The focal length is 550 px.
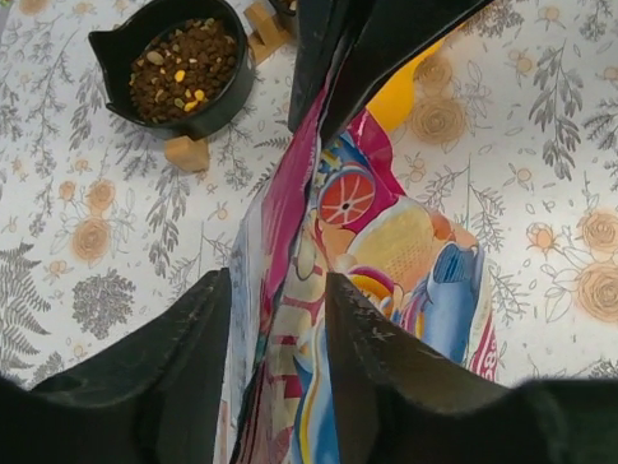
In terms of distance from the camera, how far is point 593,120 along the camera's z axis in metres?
0.404

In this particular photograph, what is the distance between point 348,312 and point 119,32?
1.416 feet

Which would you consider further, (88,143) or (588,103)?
(88,143)

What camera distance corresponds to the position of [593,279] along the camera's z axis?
14.98 inches

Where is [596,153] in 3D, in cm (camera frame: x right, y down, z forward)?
(20.6, -5.6, 39.9)

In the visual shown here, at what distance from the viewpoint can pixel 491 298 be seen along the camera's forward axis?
15.44 inches

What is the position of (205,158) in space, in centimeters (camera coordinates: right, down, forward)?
(-8.9, -6.3, 46.5)

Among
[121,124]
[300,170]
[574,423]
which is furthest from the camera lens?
[121,124]

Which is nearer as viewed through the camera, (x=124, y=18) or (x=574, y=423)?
(x=574, y=423)

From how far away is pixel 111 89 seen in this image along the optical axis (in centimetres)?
44.7

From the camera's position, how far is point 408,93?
0.410 meters

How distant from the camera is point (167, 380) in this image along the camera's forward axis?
0.077 metres

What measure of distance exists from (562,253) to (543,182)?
0.052m

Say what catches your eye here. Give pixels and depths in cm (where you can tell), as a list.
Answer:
- black bowl [124,46]: 46.7 cm
- bag [391,247]

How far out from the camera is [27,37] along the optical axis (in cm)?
56.2

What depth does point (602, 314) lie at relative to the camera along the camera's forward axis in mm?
374

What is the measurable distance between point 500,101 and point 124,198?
327mm

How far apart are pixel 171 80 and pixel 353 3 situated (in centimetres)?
37.1
